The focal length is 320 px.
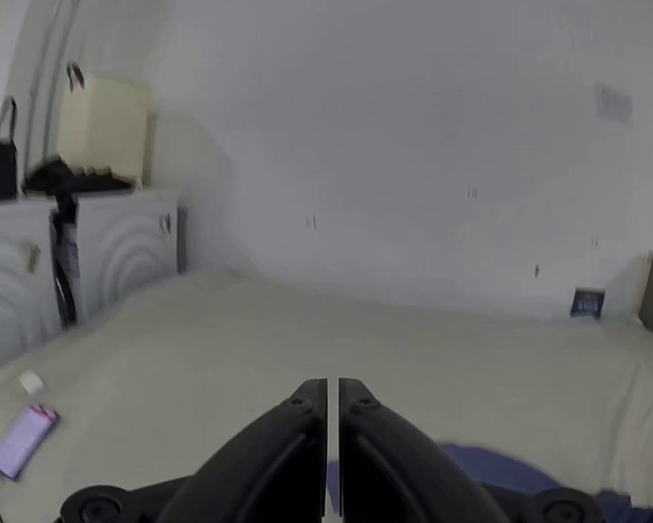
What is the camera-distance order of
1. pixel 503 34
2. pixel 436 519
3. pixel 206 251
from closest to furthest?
1. pixel 436 519
2. pixel 503 34
3. pixel 206 251

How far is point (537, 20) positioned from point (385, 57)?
29.56 inches

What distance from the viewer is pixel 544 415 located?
54.9cm

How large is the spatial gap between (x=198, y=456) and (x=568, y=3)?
2045 mm

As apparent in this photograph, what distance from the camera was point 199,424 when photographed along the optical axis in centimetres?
49.8

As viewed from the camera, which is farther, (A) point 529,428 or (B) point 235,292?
(B) point 235,292

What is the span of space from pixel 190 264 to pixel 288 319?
82.5cm

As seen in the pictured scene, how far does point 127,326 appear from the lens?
0.766 m

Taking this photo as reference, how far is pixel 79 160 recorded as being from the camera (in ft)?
3.316

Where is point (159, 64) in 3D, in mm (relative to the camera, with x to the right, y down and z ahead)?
(-913, -1047, 1380)

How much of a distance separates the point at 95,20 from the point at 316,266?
2030mm

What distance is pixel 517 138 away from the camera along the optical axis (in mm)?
1097

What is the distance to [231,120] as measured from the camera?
1.350 m

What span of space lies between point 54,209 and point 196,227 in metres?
0.789

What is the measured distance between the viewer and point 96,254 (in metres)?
0.908

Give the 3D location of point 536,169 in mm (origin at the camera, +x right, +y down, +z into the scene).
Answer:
(856, -366, 1104)

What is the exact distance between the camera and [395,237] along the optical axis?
1.287m

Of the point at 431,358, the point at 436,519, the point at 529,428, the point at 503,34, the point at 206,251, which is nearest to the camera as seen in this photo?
the point at 436,519

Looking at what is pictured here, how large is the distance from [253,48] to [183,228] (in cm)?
93.6

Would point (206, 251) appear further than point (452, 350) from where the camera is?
Yes

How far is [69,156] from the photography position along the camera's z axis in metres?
1.024

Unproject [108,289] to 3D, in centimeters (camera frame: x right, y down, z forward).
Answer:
(-77.1, 10.8, 98.0)

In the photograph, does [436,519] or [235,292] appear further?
[235,292]
